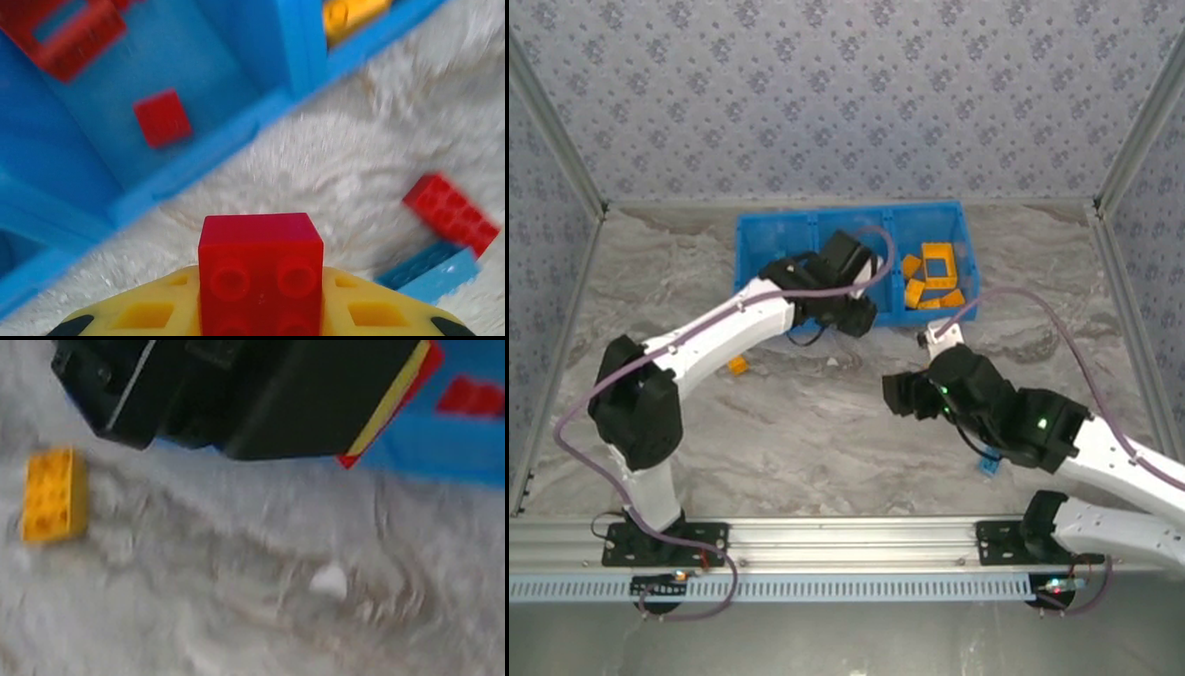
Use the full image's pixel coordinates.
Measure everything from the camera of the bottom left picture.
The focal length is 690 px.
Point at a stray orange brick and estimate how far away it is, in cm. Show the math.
Pixel: (51, 497)
Endpoints: (23, 495), (88, 495)
Size in the image = 88 - 23 = 65 px
Actual size ≈ 3.8 cm
Distance = focal length · actual size / size in the image = 690 · 3.8 / 65 = 40.3 cm
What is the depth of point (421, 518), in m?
0.36
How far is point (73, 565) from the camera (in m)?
0.41
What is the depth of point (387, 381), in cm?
17.6
